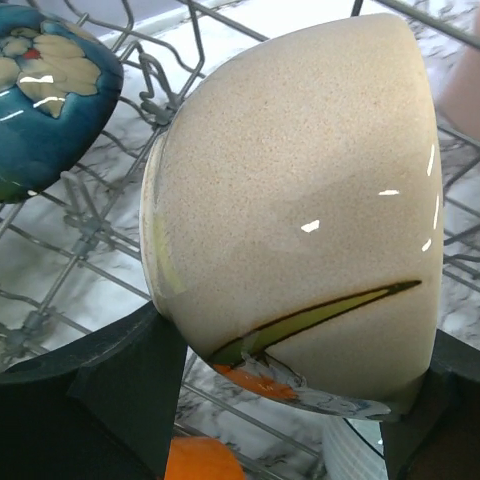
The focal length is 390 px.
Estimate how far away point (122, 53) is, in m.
0.351
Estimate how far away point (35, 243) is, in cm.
31.0
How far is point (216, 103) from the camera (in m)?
0.085
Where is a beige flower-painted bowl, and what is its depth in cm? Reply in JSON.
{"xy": [291, 225], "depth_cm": 7.3}
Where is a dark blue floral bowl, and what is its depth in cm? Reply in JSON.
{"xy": [47, 82], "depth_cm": 20.3}
